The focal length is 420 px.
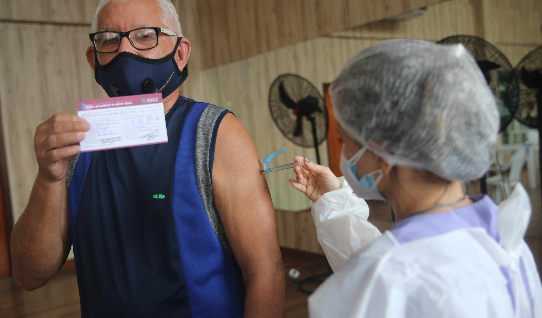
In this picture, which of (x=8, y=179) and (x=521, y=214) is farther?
(x=8, y=179)

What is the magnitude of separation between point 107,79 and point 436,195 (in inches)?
32.6

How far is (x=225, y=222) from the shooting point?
995mm

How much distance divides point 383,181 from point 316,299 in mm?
266

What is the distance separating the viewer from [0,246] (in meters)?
4.65

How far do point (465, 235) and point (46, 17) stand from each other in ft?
17.1

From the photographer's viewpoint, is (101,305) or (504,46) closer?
(101,305)

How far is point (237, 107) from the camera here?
526cm

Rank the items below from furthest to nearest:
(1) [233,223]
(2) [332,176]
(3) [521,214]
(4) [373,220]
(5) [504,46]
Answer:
1. (4) [373,220]
2. (5) [504,46]
3. (2) [332,176]
4. (1) [233,223]
5. (3) [521,214]

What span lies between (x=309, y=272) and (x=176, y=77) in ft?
11.1

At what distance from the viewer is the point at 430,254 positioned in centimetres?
70

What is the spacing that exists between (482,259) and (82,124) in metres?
0.80

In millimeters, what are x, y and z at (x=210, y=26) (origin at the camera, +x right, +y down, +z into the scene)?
(-803, -1766, 5612)

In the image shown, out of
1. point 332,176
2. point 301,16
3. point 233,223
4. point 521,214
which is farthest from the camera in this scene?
point 301,16

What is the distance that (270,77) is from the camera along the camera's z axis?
4712 mm

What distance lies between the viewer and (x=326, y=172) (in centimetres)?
119

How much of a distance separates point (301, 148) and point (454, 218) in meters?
3.83

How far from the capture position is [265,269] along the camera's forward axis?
1.00 metres

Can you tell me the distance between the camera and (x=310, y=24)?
14.0ft

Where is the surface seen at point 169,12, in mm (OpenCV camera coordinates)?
(-270, -392, 1121)

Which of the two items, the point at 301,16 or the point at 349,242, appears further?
the point at 301,16

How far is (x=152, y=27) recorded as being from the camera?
105cm

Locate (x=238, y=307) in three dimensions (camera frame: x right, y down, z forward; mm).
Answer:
(-82, 369, 1042)
